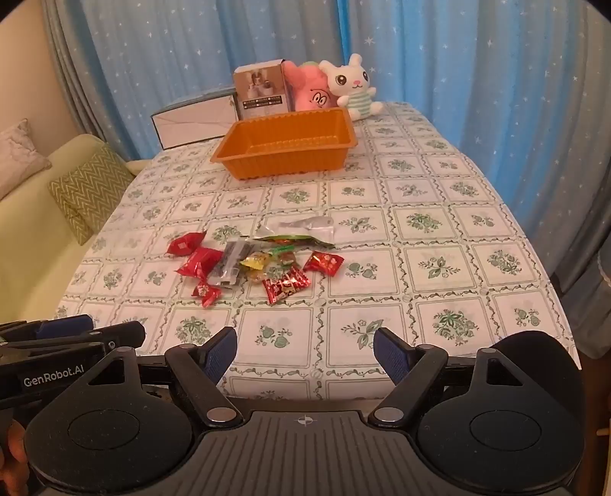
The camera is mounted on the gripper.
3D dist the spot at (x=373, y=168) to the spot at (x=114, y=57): 55.3 in
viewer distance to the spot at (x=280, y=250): 15.0 in
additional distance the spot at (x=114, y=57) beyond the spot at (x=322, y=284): 21.3 in
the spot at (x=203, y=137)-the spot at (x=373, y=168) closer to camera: the spot at (x=373, y=168)
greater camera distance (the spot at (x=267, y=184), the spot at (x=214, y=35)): the spot at (x=214, y=35)
